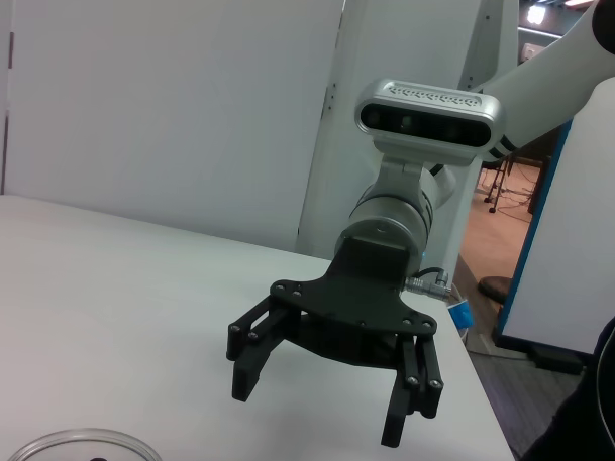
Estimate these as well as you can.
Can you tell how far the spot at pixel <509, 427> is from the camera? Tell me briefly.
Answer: Somewhere near 1612 mm.
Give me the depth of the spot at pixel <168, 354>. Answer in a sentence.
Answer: The depth is 501 mm.
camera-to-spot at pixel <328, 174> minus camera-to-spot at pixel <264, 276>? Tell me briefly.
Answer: Just about 124 mm.
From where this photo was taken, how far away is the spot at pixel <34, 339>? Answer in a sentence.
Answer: It's roughly 483 mm from the lens.
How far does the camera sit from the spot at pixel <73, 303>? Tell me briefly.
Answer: About 554 mm.
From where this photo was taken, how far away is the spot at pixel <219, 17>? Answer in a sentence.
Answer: It's roughly 759 mm from the lens.
